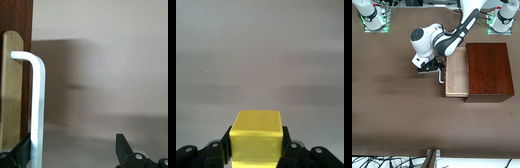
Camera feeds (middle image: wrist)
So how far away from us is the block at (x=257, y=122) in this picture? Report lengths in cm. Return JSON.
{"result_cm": 14.0}
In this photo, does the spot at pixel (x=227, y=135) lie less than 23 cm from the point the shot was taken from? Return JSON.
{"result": true}
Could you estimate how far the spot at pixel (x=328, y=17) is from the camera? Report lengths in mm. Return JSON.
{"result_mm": 284}
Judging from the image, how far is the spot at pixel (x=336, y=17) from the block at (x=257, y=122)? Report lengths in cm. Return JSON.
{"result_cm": 28.8}
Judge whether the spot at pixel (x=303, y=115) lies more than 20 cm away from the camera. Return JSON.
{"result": true}
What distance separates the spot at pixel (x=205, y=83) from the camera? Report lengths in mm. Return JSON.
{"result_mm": 372}
